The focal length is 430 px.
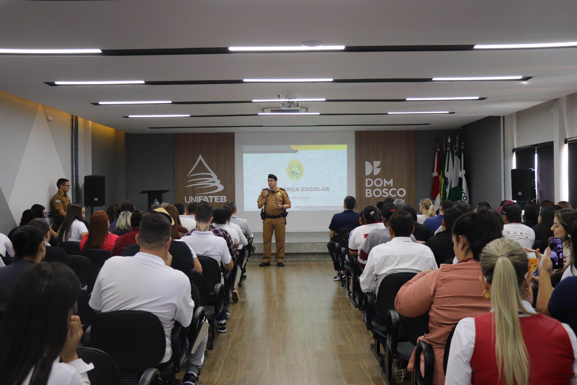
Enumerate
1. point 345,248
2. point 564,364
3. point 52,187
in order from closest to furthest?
point 564,364 → point 345,248 → point 52,187

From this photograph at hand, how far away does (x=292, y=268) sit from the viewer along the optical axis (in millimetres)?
8180

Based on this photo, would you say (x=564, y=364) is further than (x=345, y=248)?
No

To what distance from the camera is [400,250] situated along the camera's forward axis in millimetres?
3105

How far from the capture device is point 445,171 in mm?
11211

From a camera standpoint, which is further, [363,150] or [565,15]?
[363,150]

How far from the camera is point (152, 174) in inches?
458

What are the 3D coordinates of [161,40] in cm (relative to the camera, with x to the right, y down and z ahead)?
(-121, -145, 411)

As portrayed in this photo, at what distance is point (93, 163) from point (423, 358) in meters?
9.66

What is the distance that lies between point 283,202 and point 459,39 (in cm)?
517

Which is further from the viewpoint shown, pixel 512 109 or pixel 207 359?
pixel 512 109

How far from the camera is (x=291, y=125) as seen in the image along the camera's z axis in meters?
10.4

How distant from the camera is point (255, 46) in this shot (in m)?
4.35

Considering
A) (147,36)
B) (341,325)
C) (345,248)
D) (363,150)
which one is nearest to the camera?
(147,36)

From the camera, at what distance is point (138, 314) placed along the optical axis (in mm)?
2184

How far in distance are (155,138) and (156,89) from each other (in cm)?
553

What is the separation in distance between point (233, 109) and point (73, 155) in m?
3.73

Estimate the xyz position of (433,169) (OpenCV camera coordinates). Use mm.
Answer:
(3889, -629, 11492)

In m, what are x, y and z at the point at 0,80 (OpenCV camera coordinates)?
(-3.70, -1.43, 5.50)

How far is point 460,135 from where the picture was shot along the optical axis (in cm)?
1134

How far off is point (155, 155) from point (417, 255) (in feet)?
32.0

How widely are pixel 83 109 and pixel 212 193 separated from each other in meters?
4.27

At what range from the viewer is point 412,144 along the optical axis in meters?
11.5
